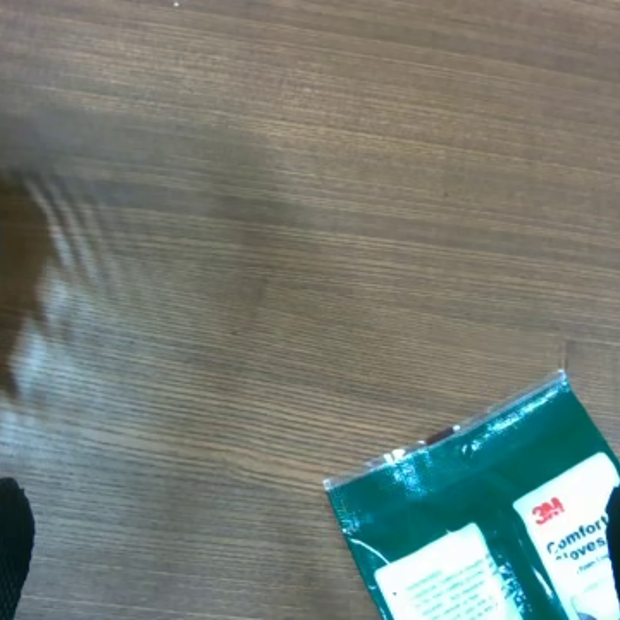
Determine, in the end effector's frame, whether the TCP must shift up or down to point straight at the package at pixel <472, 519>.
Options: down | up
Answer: down
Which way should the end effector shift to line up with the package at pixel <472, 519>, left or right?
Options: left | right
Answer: right
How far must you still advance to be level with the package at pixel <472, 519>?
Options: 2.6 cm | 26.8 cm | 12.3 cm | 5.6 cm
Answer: 12.3 cm
